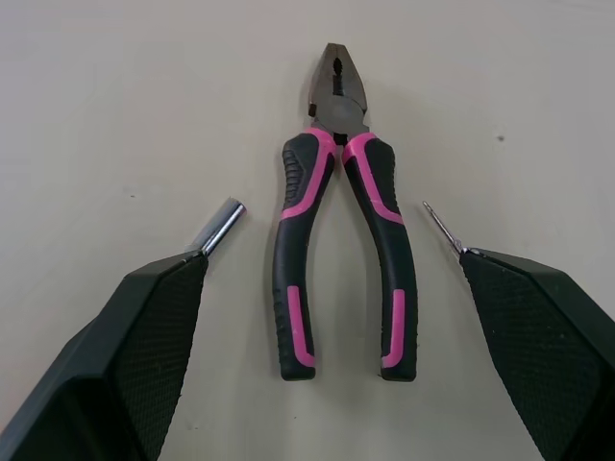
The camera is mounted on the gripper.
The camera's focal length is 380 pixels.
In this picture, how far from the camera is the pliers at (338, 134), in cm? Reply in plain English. The pliers at (338, 134) lies at roughly 17.9 centimeters from the camera.
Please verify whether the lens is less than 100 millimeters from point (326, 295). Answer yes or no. no
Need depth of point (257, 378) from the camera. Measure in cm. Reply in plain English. The camera is separated from point (257, 378) by 14.4 centimeters.
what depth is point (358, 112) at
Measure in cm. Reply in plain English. The camera sees point (358, 112) at a depth of 18.6 centimeters.
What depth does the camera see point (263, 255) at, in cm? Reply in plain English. Point (263, 255) lies at roughly 16.3 centimeters from the camera.
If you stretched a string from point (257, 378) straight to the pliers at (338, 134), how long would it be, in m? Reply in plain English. The 3D distance between point (257, 378) and the pliers at (338, 134) comes to 0.113 meters.
